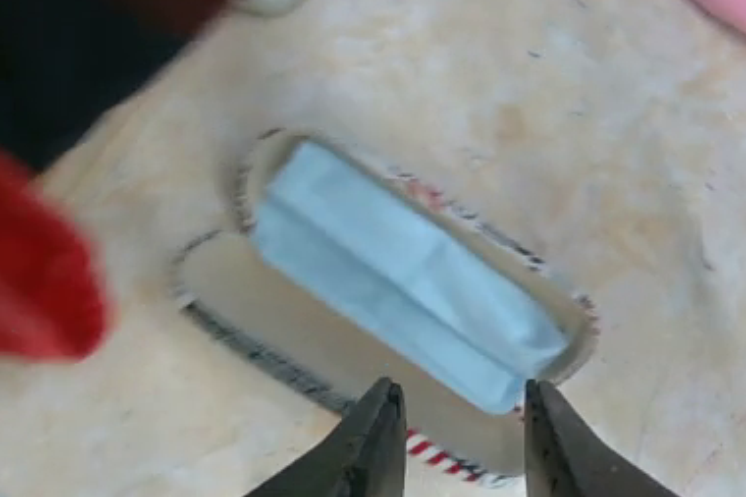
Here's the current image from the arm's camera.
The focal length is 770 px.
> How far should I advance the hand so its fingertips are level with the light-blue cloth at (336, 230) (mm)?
141 millimetres
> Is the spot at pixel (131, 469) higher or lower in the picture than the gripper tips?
lower
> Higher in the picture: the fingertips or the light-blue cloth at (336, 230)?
the light-blue cloth at (336, 230)
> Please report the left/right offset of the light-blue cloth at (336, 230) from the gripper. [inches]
2.1 inches left
